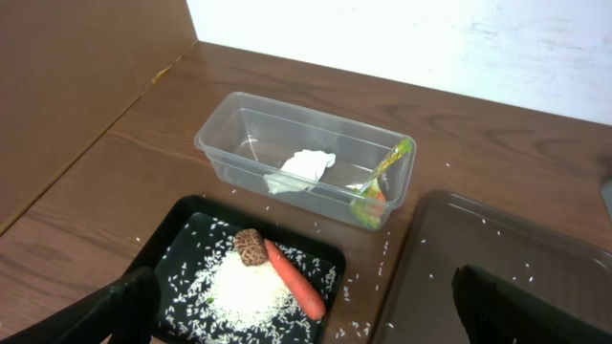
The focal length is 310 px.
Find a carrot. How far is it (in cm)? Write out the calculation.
Location: (307, 296)
Edge pixels: (269, 241), (321, 317)
Size in the image = √((321 − 269)² + (317 − 241)²) = 92 px
Physical size ≈ 12.8 cm
Distance from the camera = focal length × physical size / size in the image = 310 × 12.8 / 92 = 43.1 cm
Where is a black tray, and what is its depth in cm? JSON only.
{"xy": [194, 210], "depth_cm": 49.2}
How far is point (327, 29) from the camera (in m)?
0.661
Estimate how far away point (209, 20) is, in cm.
74.8
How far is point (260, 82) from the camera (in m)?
0.699
